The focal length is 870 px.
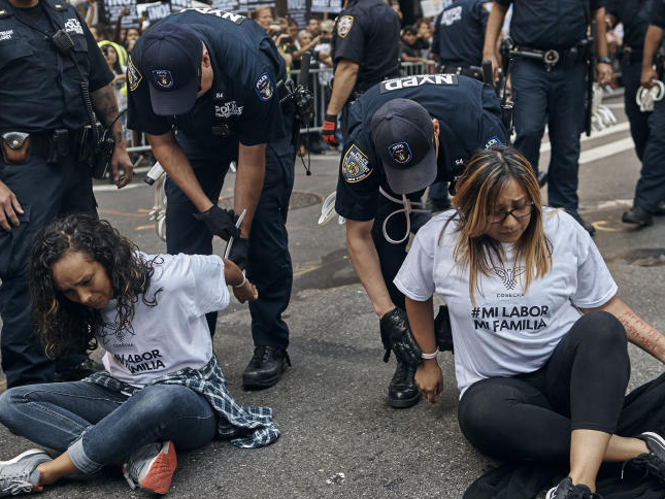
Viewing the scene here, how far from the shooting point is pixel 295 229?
260 inches

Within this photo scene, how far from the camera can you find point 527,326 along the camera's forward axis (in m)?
2.74

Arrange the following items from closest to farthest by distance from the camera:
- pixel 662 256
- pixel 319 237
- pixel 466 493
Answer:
1. pixel 466 493
2. pixel 662 256
3. pixel 319 237

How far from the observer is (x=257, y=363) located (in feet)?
12.0

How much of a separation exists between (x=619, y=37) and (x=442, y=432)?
15.4m

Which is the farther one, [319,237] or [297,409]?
[319,237]

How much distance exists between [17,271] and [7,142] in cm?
52

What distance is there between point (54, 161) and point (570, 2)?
3445 millimetres

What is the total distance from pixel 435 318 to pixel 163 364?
0.99 metres

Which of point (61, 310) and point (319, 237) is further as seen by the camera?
point (319, 237)

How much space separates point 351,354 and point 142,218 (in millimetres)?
3885

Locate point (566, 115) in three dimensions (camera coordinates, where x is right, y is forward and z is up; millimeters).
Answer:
(1473, 5564, 841)

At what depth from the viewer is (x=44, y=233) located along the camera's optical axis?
111 inches

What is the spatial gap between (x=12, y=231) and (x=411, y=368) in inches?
64.9

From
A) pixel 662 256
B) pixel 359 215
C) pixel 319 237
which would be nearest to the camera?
pixel 359 215

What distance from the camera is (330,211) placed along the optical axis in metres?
3.65

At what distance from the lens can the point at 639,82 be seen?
6560mm

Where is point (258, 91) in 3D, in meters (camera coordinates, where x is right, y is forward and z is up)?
(-0.29, 3.36, 0.61)

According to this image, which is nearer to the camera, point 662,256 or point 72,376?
point 72,376

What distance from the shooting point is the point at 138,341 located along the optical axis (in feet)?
9.54

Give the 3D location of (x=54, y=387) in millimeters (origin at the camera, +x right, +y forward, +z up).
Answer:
(-946, 2935, -468)

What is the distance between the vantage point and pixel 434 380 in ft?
9.64

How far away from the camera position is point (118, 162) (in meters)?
3.91
